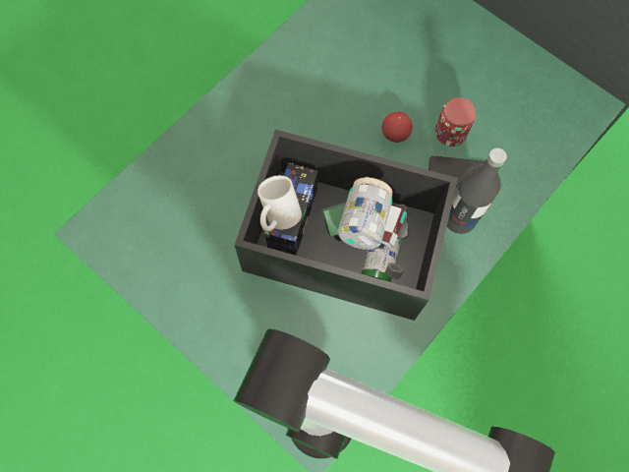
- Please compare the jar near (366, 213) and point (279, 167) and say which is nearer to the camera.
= jar near (366, 213)
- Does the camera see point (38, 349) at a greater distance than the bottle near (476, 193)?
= Yes
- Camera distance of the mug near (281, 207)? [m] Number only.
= 1.26
